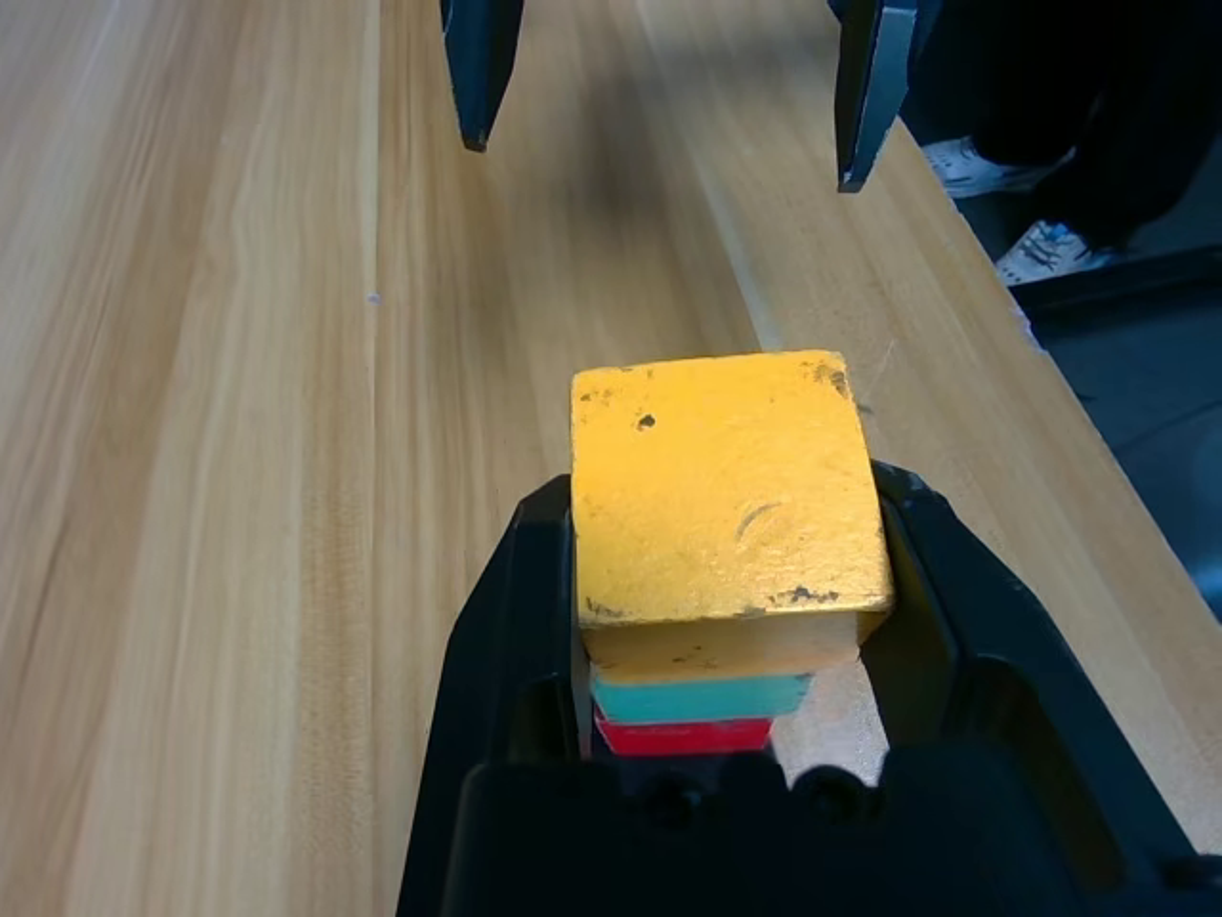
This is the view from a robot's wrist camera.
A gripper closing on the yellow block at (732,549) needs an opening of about 1.6 inches.
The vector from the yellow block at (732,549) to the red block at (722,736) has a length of 3.3 inches.
